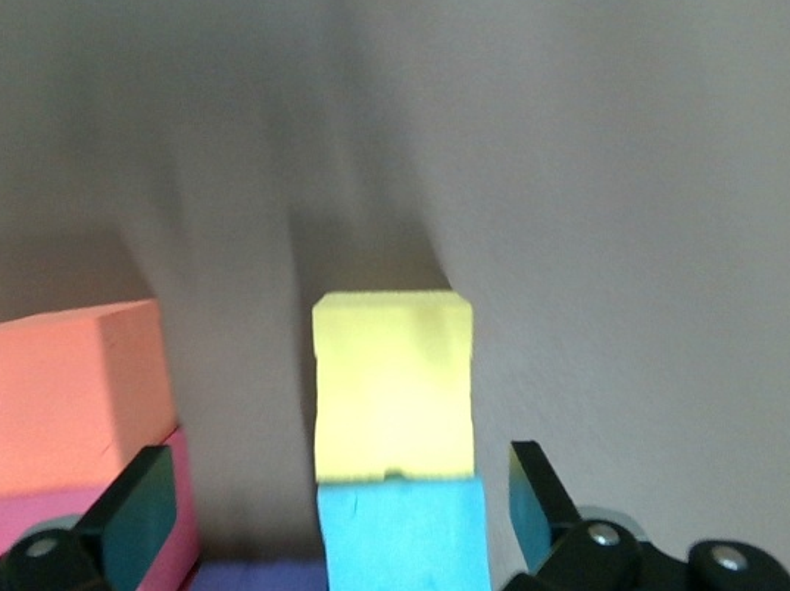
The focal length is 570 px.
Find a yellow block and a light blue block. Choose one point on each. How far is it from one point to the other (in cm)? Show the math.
Yellow block: at (395, 350), depth ~ 20.5 cm
Light blue block: at (397, 534), depth ~ 20.0 cm
Difference across the image ~ 6.4 cm
Depth difference = 20.5 - 20.0 = 0.5 cm
Distance = sqrt(difference across the image**2 + depth difference**2) = sqrt(6.4**2 + 0.5**2) = 6.4 cm
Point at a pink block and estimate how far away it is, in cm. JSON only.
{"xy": [175, 562], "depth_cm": 23.9}
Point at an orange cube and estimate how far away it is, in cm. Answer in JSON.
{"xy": [58, 394], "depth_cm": 20.3}
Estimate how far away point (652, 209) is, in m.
0.256
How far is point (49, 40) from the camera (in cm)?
26.0
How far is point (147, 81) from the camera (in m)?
0.259
